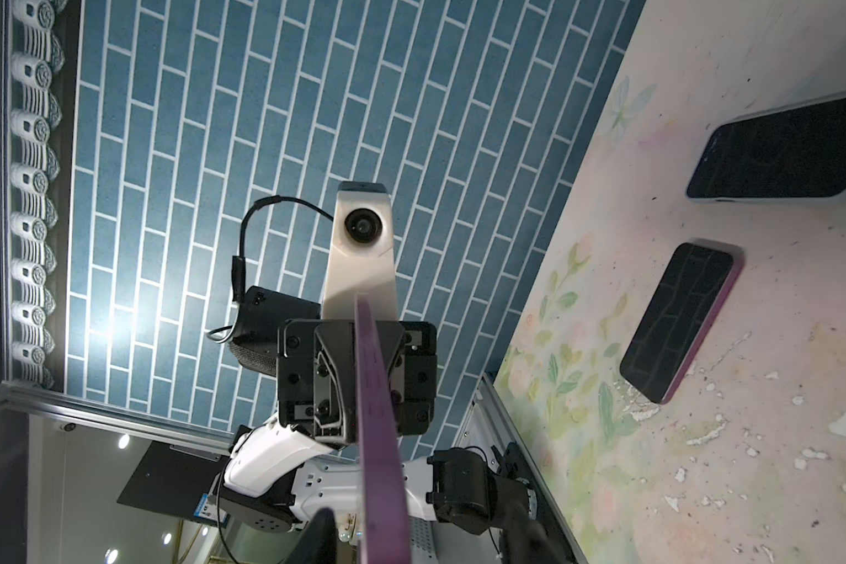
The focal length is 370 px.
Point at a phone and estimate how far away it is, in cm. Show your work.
Position in the image: (700, 275)
Endpoints: (650, 301), (707, 331)
Apparent span = sqrt((707 - 650)^2 + (331 - 301)^2) = 64 px
Physical span ≈ 6.6 cm
Depth = focal length * physical span / apparent span = 370 * 6.6 / 64 = 38.2 cm
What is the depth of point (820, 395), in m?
0.252
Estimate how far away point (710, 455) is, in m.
0.313
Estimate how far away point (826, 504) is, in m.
0.235
